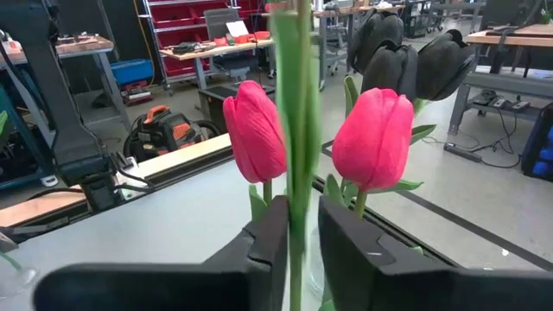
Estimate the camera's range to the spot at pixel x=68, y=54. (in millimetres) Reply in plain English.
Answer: From the viewpoint of this photo, the spot at pixel x=68, y=54 is 2085mm away.
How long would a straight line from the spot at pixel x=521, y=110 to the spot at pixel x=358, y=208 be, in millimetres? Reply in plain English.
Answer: In the real scene, the spot at pixel x=521, y=110 and the spot at pixel x=358, y=208 are separated by 2880mm, point to point.
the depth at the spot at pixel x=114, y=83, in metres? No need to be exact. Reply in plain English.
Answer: The estimated depth of the spot at pixel x=114, y=83 from the camera is 2.54m.
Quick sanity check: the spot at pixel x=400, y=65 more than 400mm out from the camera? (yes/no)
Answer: no
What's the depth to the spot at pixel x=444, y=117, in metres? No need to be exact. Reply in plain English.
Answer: In camera coordinates, the spot at pixel x=444, y=117 has a depth of 2.85m.
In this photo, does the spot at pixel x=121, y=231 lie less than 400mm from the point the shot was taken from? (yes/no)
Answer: no
